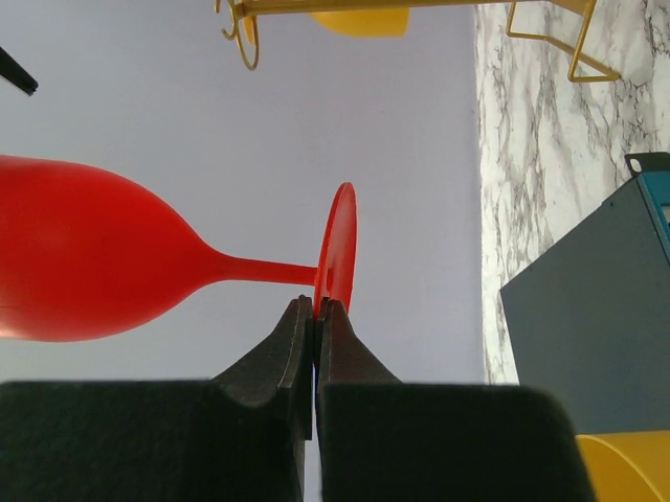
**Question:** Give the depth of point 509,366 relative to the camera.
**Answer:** 65.5cm

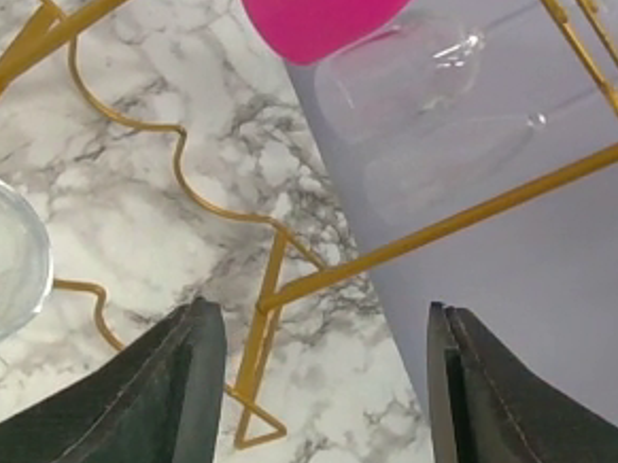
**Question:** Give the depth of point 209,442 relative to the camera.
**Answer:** 14.5cm

